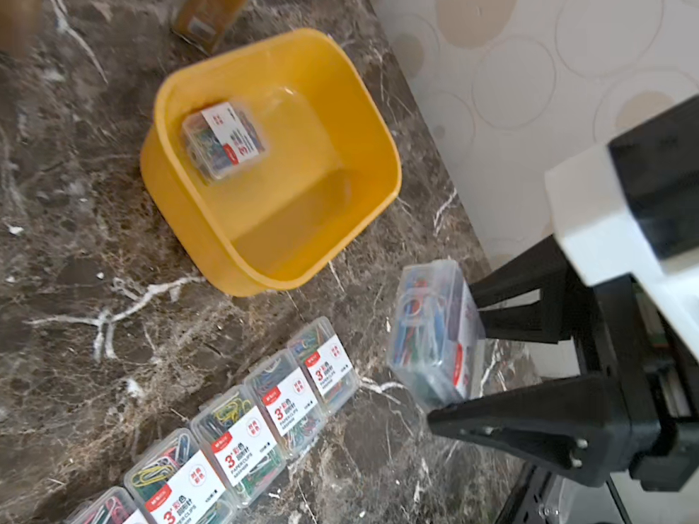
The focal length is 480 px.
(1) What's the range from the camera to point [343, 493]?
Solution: about 40.3cm
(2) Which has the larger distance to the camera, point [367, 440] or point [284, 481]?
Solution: point [367, 440]
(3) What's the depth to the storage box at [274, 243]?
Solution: about 42.9cm
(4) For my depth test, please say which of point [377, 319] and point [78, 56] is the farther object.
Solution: point [377, 319]
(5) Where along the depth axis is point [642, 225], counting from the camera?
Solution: about 15.4cm
